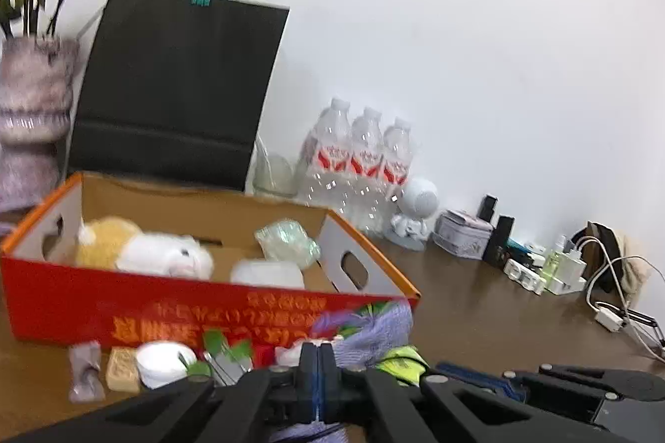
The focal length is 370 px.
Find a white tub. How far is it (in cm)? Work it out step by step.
Location: (266, 273)
Edges: (231, 271), (303, 275)
Apparent size = sqrt((303 - 231)^2 + (275 - 271)^2) = 72 px
Physical size ≈ 6.5 cm
Depth = focal length * physical size / apparent size = 370 * 6.5 / 72 = 33.4 cm
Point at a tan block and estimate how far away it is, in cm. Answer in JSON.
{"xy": [123, 370], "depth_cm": 21.4}
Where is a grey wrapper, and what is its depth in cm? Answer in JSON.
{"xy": [85, 372], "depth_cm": 20.4}
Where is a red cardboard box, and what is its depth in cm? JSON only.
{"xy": [201, 310], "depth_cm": 24.4}
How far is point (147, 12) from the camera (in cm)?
36.8
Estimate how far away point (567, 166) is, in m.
0.860
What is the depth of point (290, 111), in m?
0.594
